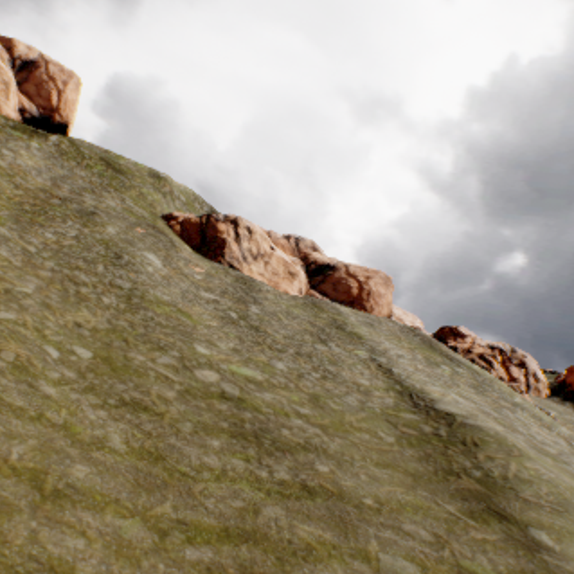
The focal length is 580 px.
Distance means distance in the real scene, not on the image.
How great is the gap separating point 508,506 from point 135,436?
13.5 metres

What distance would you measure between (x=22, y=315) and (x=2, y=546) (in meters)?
14.5

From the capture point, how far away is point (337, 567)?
1464cm

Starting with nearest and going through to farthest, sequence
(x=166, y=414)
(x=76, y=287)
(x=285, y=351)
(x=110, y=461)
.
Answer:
(x=110, y=461) → (x=166, y=414) → (x=76, y=287) → (x=285, y=351)

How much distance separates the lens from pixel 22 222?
36.6 metres

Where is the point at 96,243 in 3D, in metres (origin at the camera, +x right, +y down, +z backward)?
(-13.14, -2.87, -38.86)

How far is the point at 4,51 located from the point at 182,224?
34.7m

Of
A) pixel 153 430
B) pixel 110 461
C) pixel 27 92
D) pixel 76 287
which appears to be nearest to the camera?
pixel 110 461

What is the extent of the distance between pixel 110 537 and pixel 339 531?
22.0 feet

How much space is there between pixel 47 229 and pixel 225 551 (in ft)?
97.7

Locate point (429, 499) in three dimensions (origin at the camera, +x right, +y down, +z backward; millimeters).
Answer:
(4918, 7476, -20141)

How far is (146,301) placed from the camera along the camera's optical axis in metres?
32.8

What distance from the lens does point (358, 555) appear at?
50.9 ft

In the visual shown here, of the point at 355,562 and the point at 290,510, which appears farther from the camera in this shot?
the point at 290,510

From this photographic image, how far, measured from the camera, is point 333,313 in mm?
49388

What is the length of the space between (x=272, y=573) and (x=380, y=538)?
14.1 feet

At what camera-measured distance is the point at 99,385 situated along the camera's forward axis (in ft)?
69.6

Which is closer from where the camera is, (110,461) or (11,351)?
(110,461)

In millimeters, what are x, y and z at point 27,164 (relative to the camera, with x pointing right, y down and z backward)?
(-24564, -11428, -53532)

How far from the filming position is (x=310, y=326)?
41546 mm

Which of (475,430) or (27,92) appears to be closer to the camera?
(475,430)

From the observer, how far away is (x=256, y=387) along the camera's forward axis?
2668 centimetres

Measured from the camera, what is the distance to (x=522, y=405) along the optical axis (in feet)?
140
